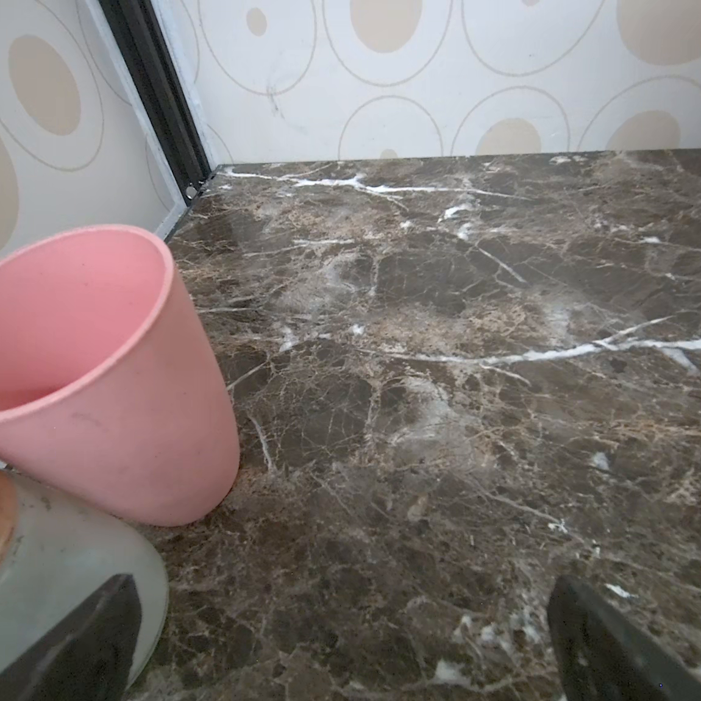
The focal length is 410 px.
fingertip plane to the pink cup seen at x=61, y=364: 8.3 cm.
L/R of the pink cup seen at x=61, y=364 w.r.t. gripper: Left.
